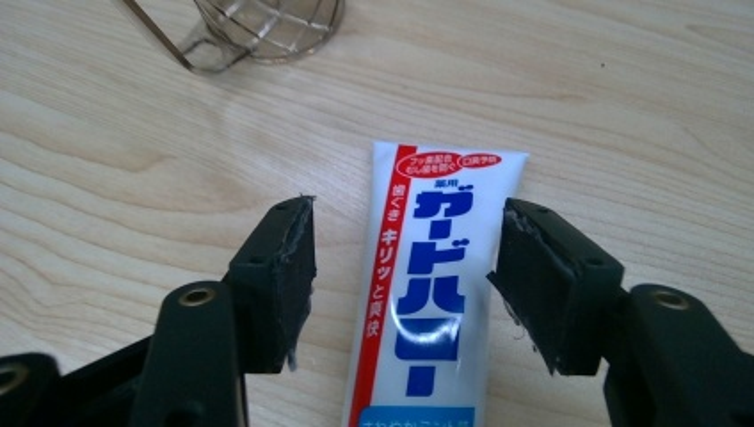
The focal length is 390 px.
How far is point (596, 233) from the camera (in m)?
0.154
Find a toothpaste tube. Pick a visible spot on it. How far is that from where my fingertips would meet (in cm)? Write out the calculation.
Where the fingertips would meet: at (406, 235), depth: about 11.2 cm
Toothpaste tube: at (443, 189), depth: about 13.9 cm
Ahead = object depth - fingertip depth = 13.9 - 11.2 = 2.7 cm
Right of the fingertips: about 1.5 cm
Down from the fingertips: about -1.5 cm
Distance = sqrt(ahead^2 + right^2 + down^2) = sqrt(2.7^2 + 1.5^2 + (-1.5)^2) = 3.4 cm
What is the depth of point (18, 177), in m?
0.170
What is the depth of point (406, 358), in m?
0.106
